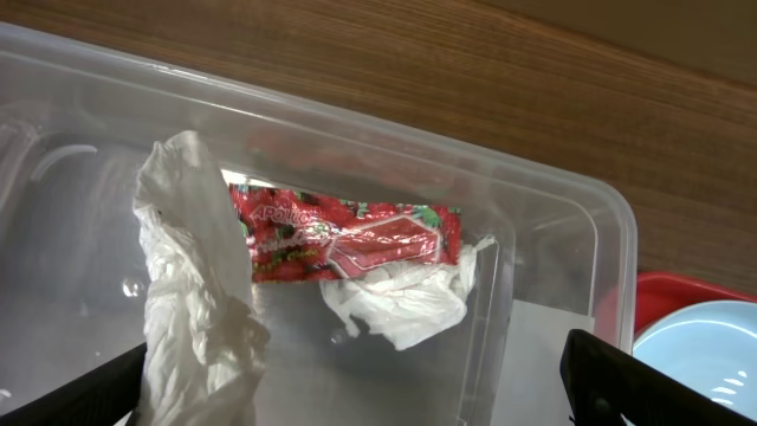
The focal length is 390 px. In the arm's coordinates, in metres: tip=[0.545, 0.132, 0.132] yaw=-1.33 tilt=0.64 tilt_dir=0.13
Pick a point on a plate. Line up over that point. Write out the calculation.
Plate: pixel (698, 344)
Where the gripper would land: (359, 312)
Offset right in the picture ≈ 0.215 m
Offset up in the picture ≈ -0.020 m
Picture right, in the arm's axes = (cos(yaw), sin(yaw)) = (cos(-1.33), sin(-1.33)) = (0.238, -0.971)
Picture up, in the arm's axes = (-sin(yaw), cos(yaw)) = (0.971, 0.238)
Move = offset right × picture right + offset up × picture up = 0.215 × (0.238, -0.971) + (-0.020) × (0.971, 0.238) = (0.032, -0.214) m
Target = tip + move = (0.545, 0.132) + (0.032, -0.214) = (0.577, -0.082) m
Length of the move = √(0.032² + (-0.214)²) = 0.216 m
Lined up already (within 0.02 m)? 0.216 ≥ 0.02, so no
